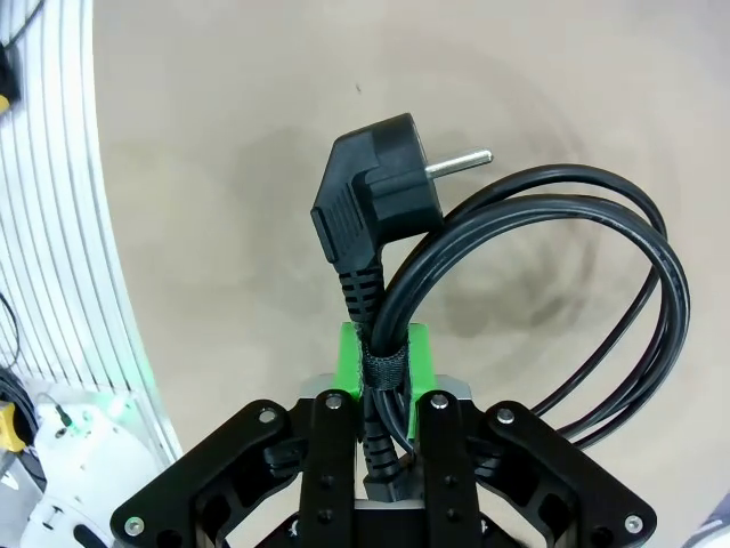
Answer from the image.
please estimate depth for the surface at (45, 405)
I'd estimate 448 mm.
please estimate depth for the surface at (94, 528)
I'd estimate 354 mm.
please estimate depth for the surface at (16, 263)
I'd estimate 387 mm.
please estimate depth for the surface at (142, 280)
I'd estimate 217 mm.
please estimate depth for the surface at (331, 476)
I'd estimate 83 mm.
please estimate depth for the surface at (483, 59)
I'd estimate 159 mm.
